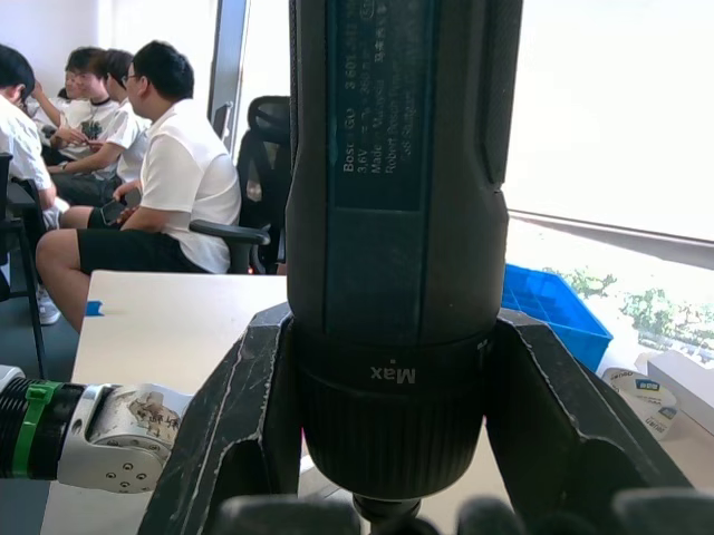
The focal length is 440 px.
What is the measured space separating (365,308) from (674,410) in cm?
56.5

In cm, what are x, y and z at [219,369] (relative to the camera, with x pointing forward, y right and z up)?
(6.8, -2.2, -1.7)

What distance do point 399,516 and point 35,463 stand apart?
268 millimetres

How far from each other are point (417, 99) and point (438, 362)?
0.135 ft

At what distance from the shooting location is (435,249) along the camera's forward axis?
0.066 meters

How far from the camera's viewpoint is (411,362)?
7.1cm

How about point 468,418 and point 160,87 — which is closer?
point 468,418

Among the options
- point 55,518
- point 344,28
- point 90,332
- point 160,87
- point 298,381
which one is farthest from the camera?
point 160,87

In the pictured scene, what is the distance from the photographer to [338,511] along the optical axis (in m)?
0.046

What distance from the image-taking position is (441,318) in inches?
2.73

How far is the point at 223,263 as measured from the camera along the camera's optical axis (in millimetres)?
1429

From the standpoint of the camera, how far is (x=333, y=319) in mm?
72

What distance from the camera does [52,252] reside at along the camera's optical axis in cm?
123.5

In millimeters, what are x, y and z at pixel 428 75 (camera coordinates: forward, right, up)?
(61, 10, 26)

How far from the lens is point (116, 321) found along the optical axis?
1.781 ft

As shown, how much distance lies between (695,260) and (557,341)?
3.365 ft

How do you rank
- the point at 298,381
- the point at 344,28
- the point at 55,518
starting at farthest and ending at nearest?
the point at 55,518, the point at 298,381, the point at 344,28

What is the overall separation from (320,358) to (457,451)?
33 mm

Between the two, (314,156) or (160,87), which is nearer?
(314,156)

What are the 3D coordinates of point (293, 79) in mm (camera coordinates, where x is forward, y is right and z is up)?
(69, -10, 29)

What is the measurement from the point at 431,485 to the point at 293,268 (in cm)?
4.9

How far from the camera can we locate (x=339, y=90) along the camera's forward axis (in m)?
0.063
